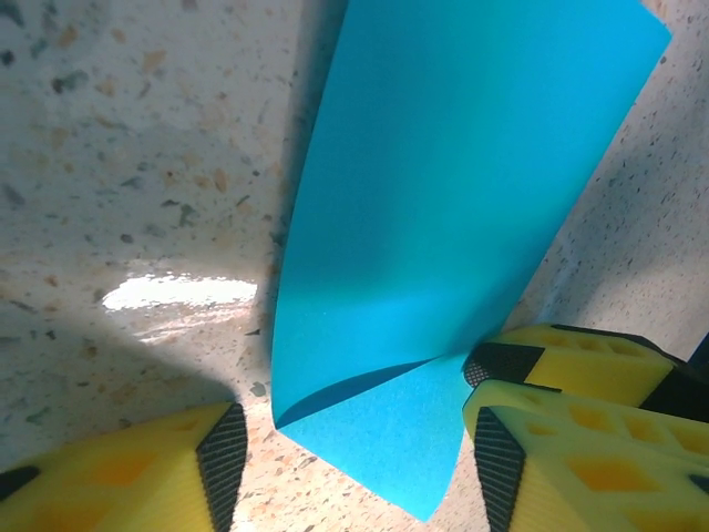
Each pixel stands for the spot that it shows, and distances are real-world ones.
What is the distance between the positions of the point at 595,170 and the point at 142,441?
0.473 feet

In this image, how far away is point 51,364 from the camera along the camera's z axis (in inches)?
2.56

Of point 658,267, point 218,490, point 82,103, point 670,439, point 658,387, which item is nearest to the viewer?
point 82,103

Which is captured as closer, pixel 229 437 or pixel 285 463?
pixel 229 437

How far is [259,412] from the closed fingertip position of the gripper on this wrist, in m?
0.024

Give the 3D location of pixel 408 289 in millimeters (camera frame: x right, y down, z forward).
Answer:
(13, 6, 107)

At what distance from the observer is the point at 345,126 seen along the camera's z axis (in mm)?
75

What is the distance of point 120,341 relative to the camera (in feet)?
0.230

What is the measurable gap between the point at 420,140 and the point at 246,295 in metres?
0.046

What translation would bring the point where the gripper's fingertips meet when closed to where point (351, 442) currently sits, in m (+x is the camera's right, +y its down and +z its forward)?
(-0.002, 0.018, 0.033)

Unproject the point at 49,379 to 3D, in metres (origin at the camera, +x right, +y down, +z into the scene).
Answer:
(-0.047, 0.018, 0.066)

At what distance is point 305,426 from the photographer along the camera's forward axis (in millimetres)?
109

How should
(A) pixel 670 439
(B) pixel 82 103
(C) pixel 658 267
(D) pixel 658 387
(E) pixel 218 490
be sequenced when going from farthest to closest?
1. (C) pixel 658 267
2. (D) pixel 658 387
3. (A) pixel 670 439
4. (E) pixel 218 490
5. (B) pixel 82 103

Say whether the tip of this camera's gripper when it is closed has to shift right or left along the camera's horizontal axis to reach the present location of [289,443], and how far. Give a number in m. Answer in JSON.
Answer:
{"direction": "left", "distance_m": 0.018}

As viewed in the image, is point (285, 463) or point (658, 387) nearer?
point (285, 463)

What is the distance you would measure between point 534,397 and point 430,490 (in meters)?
0.092

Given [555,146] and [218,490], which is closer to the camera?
[218,490]

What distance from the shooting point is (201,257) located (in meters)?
0.071

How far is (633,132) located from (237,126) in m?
0.137

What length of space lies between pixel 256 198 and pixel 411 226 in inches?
1.51

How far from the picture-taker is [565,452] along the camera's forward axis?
69 mm

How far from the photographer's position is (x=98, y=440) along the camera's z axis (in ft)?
0.238

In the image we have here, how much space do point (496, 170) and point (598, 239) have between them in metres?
0.089

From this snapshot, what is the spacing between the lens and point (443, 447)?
0.554 ft

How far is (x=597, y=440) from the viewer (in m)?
0.072

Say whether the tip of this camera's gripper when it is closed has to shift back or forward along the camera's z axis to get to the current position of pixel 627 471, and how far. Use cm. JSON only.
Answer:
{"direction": "back", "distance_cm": 2.8}

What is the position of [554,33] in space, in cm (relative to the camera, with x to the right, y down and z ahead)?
(4.5, -5.2, 9.5)
